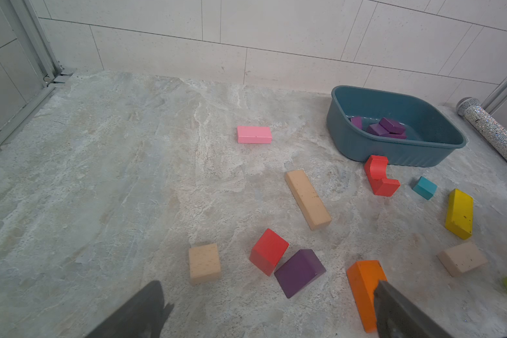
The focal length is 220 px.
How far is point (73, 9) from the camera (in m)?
0.41
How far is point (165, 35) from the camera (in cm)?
45.3
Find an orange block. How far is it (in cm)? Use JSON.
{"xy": [366, 272], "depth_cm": 23.8}
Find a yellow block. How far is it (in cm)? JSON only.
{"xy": [459, 223], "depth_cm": 32.5}
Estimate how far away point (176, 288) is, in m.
0.21
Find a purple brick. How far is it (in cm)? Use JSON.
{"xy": [303, 268], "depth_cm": 22.8}
